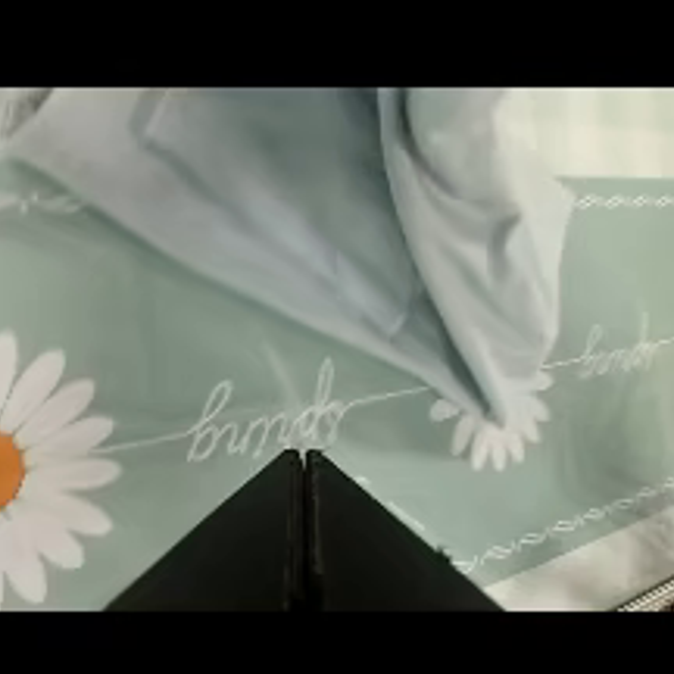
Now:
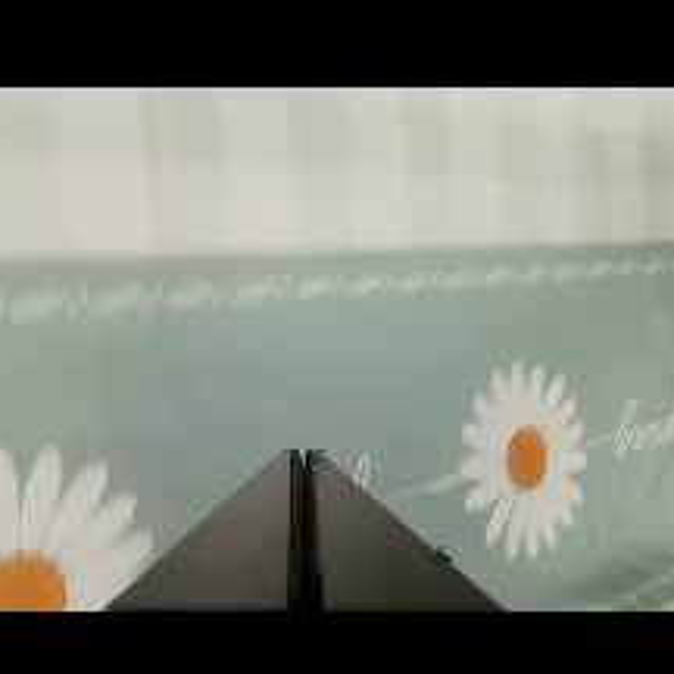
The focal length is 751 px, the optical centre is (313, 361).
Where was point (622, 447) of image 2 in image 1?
[587, 370]
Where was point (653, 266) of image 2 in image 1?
[621, 196]
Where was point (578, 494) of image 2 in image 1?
[545, 412]
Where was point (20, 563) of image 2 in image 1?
out of view
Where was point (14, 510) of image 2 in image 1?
out of view
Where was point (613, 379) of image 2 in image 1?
[579, 303]
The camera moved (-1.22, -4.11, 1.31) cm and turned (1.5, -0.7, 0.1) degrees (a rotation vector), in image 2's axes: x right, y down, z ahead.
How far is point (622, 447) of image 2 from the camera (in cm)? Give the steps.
Same point in image 1: (587, 370)
Lens distortion: small
With the camera's turn undone = (587, 370) rotated by (-1.5, 0.7, -0.1) degrees = (598, 389)
Disparity in y = 389 - 447 = -58 px
Pixels from centre = 389 - 361 = 28 px
Depth = (focal length * move down - pixels from centre * move ahead) / disparity = (751 * (-4.11) - 28 * 1.31) / (-58) = (-3086.61 - 36.68) / (-58) = -3123.29 / (-58) = 53.8 cm
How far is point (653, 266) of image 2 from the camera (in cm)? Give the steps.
Same point in image 1: (621, 196)
Lens distortion: small
With the camera's turn undone = (621, 196) rotated by (-1.5, 0.7, -0.1) degrees = (630, 215)
Disparity in y = 215 - 266 = -51 px
Pixels from centre = 215 - 361 = -146 px
Depth = (focal length * move down - pixels from centre * move ahead) / disparity = (751 * (-4.11) - (-146) * 1.31) / (-51) = (-3086.61 - (-191.26)) / (-51) = -2895.35 / (-51) = 56.8 cm
